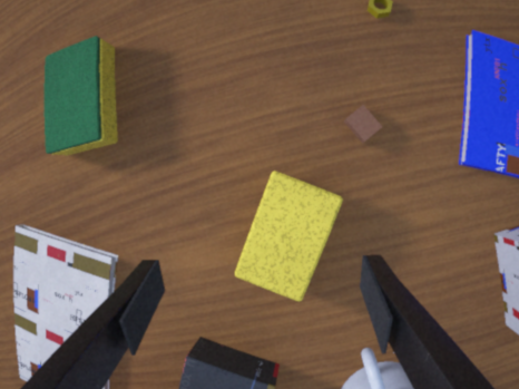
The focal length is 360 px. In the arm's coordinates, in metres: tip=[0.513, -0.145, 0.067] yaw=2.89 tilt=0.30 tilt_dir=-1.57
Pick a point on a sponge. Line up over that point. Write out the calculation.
Sponge: at (287, 235)
Spot straight below the gripper: (285, 230)
Offset right in the picture ≈ 0.002 m
Offset up in the picture ≈ -0.004 m
Picture right, in the arm's axes = (cos(yaw), sin(yaw)) = (cos(2.89), sin(2.89)) = (-0.969, 0.249)
Picture up, in the arm's axes = (-sin(yaw), cos(yaw)) = (-0.249, -0.969)
Move = offset right · picture right + offset up · picture up = 0.002 · (-0.969, 0.249) + (-0.004) · (-0.249, -0.969) = (-0.001, 0.004) m
New position = tip + move = (0.513, -0.145) + (-0.001, 0.004) = (0.512, -0.141) m
Distance to move = √((-0.001)² + 0.004²) = 0.004 m
Lined up before the move (within 0.02 m)? 0.004 < 0.02, so yes
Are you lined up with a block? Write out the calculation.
Block: at (362, 124)
Spot straight below the gripper: (285, 230)
Offset right in the picture ≈ 0.061 m
Offset up in the picture ≈ 0.081 m
Picture right, in the arm's axes = (cos(yaw), sin(yaw)) = (cos(2.89), sin(2.89)) = (-0.969, 0.249)
Picture up, in the arm's axes = (-sin(yaw), cos(yaw)) = (-0.249, -0.969)
Move = offset right · picture right + offset up · picture up = 0.061 · (-0.969, 0.249) + 0.081 · (-0.249, -0.969) = (-0.079, -0.063) m
New position = tip + move = (0.513, -0.145) + (-0.079, -0.063) = (0.434, -0.208) m
Distance to move = √((-0.079)² + (-0.063)²) = 0.101 m
Lined up (within 0.02 m)? 0.101 ≥ 0.02, so no
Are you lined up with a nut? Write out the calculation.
Nut: at (380, 0)
Spot straight below the gripper: (285, 230)
Offset right in the picture ≈ 0.085 m
Offset up in the picture ≈ 0.198 m
Picture right, in the arm's axes = (cos(yaw), sin(yaw)) = (cos(2.89), sin(2.89)) = (-0.969, 0.249)
Picture up, in the arm's axes = (-sin(yaw), cos(yaw)) = (-0.249, -0.969)
Move = offset right · picture right + offset up · picture up = 0.085 · (-0.969, 0.249) + 0.198 · (-0.249, -0.969) = (-0.132, -0.171) m
New position = tip + move = (0.513, -0.145) + (-0.132, -0.171) = (0.381, -0.316) m
Distance to move = √((-0.132)² + (-0.171)²) = 0.216 m
Lined up (within 0.02 m)? 0.216 ≥ 0.02, so no
